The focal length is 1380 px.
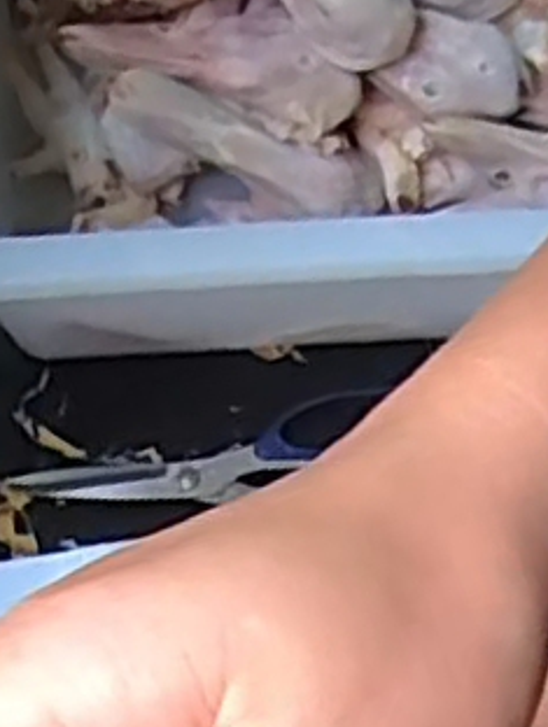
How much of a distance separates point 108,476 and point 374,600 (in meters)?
0.419

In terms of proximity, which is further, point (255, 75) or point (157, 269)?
point (255, 75)

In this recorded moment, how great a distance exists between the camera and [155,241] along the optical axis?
0.490m

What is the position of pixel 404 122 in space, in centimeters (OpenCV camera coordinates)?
(6.2, -11.4, 64.7)

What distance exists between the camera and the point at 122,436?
0.618m

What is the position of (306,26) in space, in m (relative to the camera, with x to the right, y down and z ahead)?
(0.015, -0.150, 0.605)

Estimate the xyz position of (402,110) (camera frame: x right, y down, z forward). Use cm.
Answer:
(6.1, -11.9, 64.5)

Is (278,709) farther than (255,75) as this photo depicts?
No

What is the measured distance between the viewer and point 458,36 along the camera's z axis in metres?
0.623

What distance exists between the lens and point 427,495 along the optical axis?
0.216 metres

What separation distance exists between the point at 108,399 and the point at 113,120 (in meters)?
0.127

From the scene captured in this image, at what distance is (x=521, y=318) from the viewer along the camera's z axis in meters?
0.250

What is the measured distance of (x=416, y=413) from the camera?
23.5 cm

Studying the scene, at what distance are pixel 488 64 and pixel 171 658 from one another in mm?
480

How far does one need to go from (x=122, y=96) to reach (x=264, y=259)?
159 millimetres

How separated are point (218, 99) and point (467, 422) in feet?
1.332

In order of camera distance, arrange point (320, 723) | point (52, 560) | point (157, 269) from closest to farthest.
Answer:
point (320, 723), point (52, 560), point (157, 269)

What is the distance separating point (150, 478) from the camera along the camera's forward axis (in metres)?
0.608

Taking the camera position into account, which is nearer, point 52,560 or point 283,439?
point 52,560

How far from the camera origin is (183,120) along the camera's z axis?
23.74 inches

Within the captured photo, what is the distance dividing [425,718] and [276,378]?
441mm

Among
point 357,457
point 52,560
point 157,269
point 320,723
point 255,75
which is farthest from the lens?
point 255,75

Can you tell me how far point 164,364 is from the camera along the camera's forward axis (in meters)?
0.638
